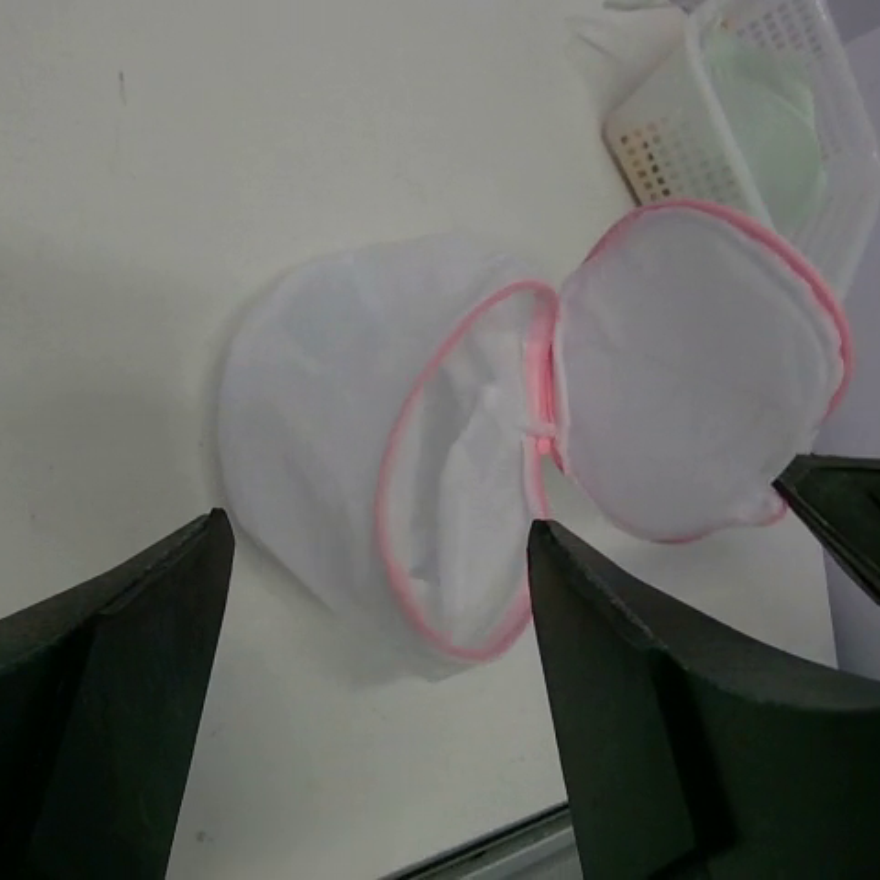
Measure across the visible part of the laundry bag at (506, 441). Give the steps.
Real size ~ 27.1 cm
Opposite edges: (223, 484), (840, 391)
Size in the image = sqrt((840 - 223)**2 + (484 - 391)**2) = 624 px
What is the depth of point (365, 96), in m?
0.43
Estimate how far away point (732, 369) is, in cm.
31.3
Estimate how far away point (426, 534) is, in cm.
37.6
